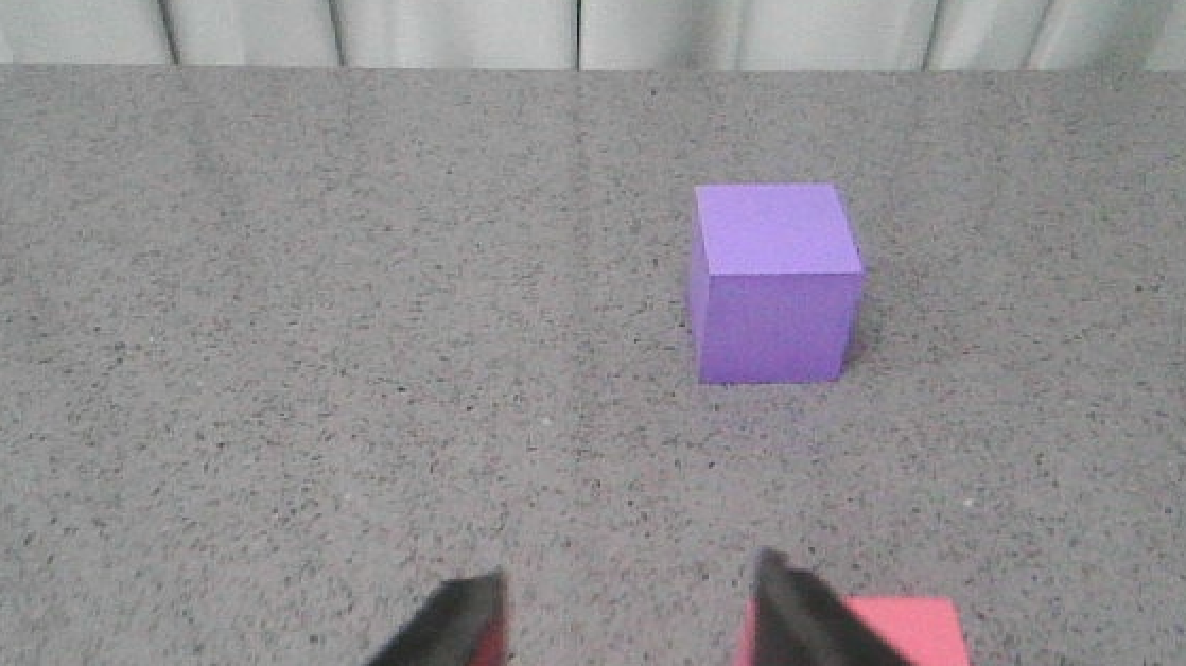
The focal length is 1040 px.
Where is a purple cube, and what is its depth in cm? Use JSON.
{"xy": [777, 274], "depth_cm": 40.6}
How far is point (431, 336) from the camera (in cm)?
46.7
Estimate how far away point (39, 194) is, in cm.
53.7
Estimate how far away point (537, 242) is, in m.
0.516
